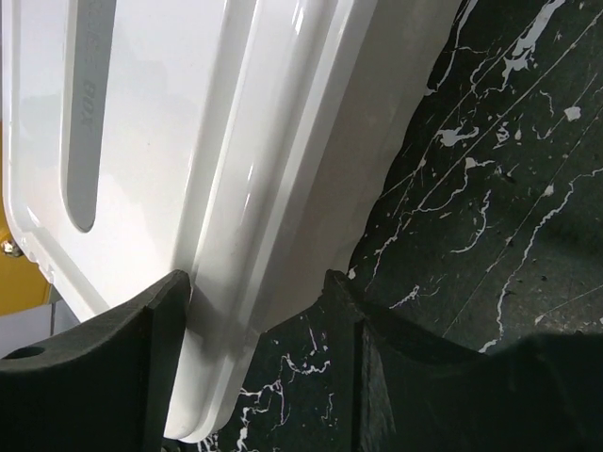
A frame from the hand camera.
Which is at less depth: the spot at pixel (73, 277) or the spot at pixel (194, 235)? Answer in a sentence.
=> Checking the spot at pixel (73, 277) against the spot at pixel (194, 235), the one with less depth is the spot at pixel (194, 235).
how much deeper in the frame is the spot at pixel (400, 256) than the spot at pixel (563, 34)
Give it in millimetres. Answer in a sentence.
=> The camera's distance to the spot at pixel (400, 256) is greater than its distance to the spot at pixel (563, 34) by 66 mm.
What is the depth value of the spot at pixel (511, 327)? Give it in millimetres. Answer in a sentence.
=> Relative to the camera, the spot at pixel (511, 327) sits at a depth of 223 mm.
Need depth of the spot at pixel (138, 245) from the camera. Give it in millimetres. Answer in a sentence.
=> The estimated depth of the spot at pixel (138, 245) from the camera is 162 mm.
What's the distance from my viewpoint to the spot at pixel (245, 291)? Give it in millimetres. Answer in a sentence.
=> The depth of the spot at pixel (245, 291) is 138 mm.
The spot at pixel (138, 245) and the spot at pixel (194, 235): distance? Give it in millimetres. Answer in a sentence.
=> The 3D distance between the spot at pixel (138, 245) and the spot at pixel (194, 235) comes to 37 mm.
